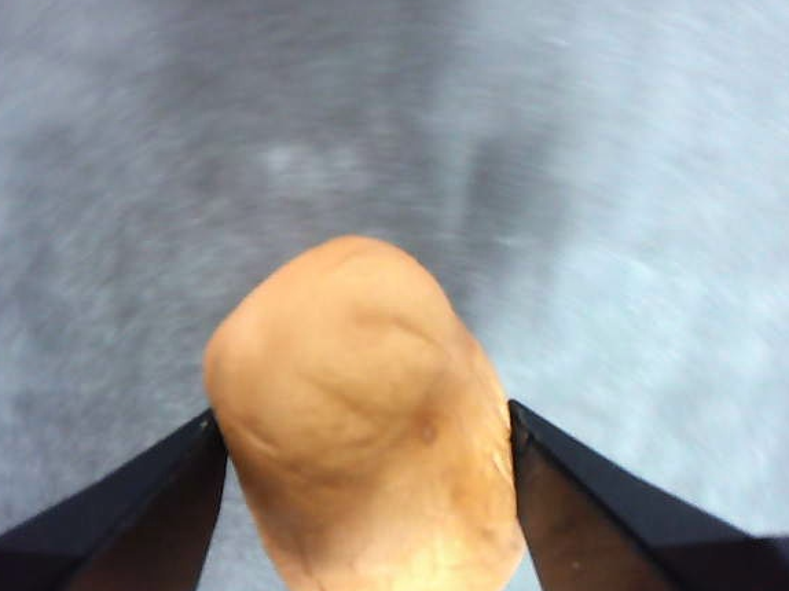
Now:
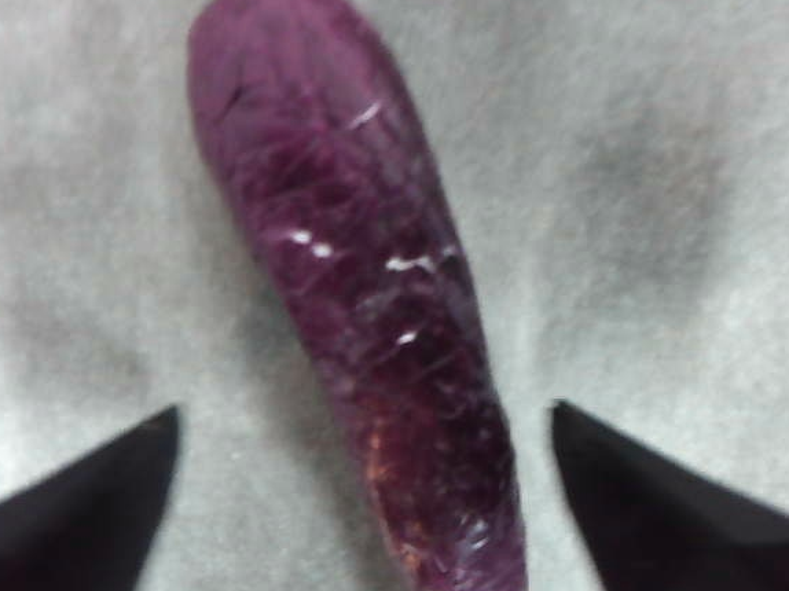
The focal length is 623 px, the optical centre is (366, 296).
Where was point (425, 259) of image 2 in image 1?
moved
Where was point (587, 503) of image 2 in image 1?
on the gripper
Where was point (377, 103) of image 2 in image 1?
moved
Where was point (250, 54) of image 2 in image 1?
moved
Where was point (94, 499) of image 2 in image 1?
on the gripper
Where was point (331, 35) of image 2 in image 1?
moved
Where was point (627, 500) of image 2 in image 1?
on the gripper
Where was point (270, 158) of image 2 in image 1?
moved
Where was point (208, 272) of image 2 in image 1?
out of view
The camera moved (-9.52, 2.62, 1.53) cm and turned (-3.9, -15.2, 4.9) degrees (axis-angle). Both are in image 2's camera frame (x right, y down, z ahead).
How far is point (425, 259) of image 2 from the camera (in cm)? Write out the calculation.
In image 1: it moved, so can't triangulate
Depth by eye ≈ 10.8 cm
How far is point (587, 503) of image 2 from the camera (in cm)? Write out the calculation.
In image 1: it moves with the camera, so can't triangulate
Depth by eye ≈ 11.5 cm
